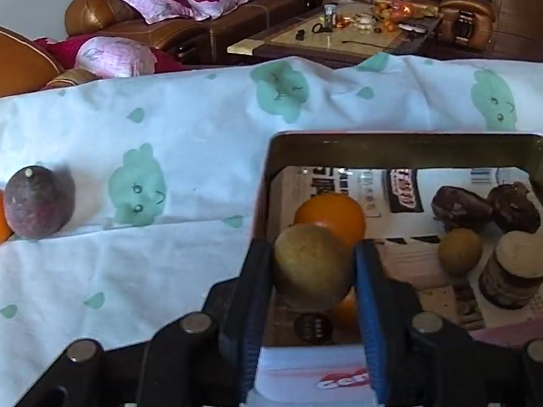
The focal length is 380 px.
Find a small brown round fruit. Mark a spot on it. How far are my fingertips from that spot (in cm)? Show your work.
Where the fingertips would meet: pixel (311, 254), depth ~ 13.1 cm
Small brown round fruit: pixel (314, 273), depth ~ 10.6 cm
Forward = object depth - fingertip depth = 10.6 - 13.1 = -2.5 cm
Right of the fingertips ~ 0.1 cm
Down from the fingertips ~ -0.1 cm
Distance = sqrt(forward**2 + right**2 + down**2) = sqrt((-2.5)**2 + 0.1**2 + (-0.1)**2) = 2.5 cm
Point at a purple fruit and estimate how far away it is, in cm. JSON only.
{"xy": [40, 200], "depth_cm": 20.1}
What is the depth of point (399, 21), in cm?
196.6
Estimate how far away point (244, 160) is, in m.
0.265
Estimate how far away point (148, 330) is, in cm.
16.7
